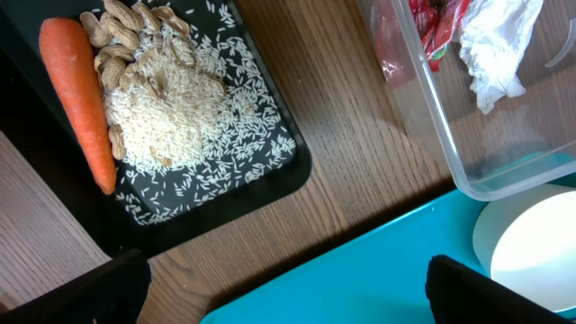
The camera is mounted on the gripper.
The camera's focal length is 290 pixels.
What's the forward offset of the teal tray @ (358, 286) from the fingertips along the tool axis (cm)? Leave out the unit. 14.6
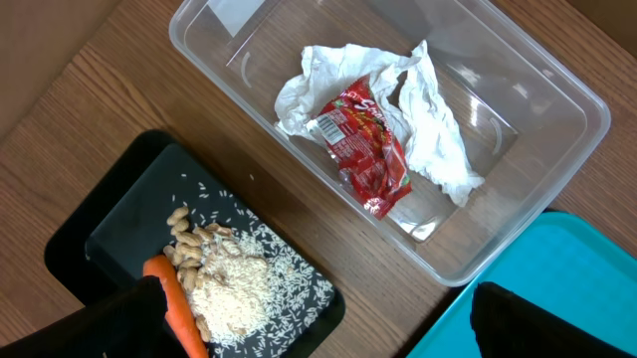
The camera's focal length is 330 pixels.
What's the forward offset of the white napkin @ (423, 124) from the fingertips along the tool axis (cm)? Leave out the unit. 23.8
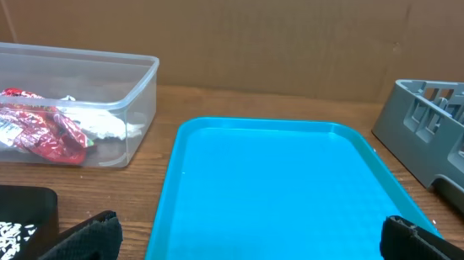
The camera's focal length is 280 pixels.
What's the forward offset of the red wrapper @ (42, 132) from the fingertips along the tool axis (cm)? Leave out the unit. 20.5
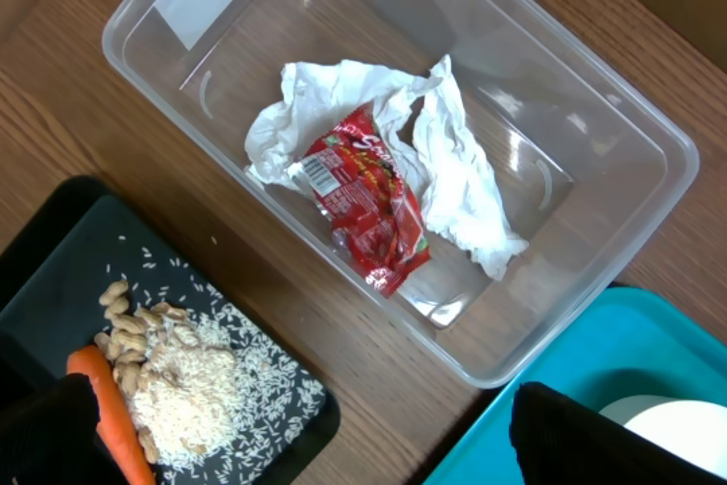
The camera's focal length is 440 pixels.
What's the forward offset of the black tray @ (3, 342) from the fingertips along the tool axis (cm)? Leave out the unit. 21.5
